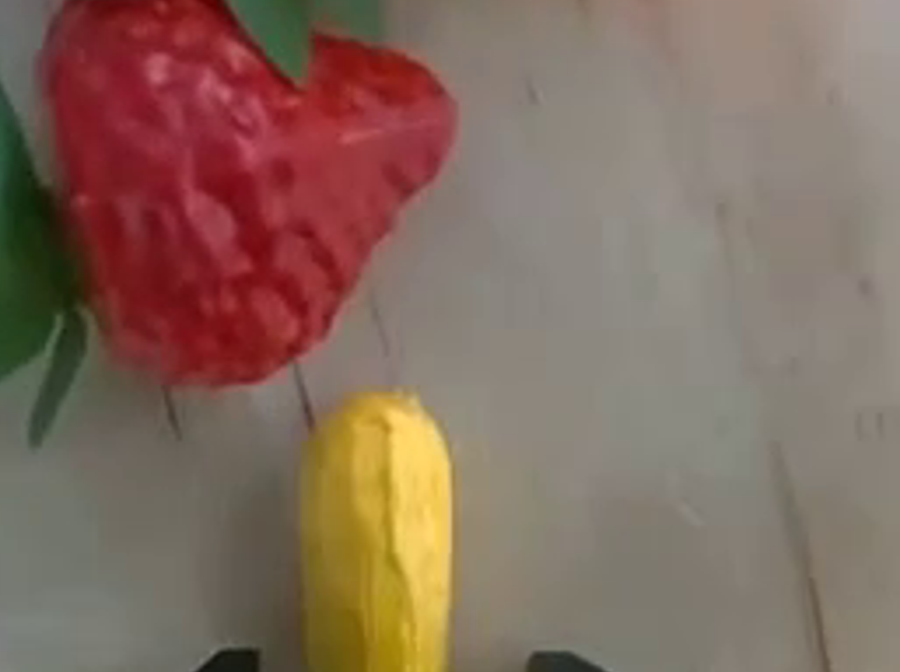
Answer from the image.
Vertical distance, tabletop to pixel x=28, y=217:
2.4 cm
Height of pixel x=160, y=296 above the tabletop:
2.7 cm
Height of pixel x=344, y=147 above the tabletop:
2.2 cm
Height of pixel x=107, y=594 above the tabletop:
0.0 cm
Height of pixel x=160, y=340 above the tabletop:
2.5 cm
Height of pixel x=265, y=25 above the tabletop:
2.6 cm
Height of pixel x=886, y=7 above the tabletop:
0.0 cm
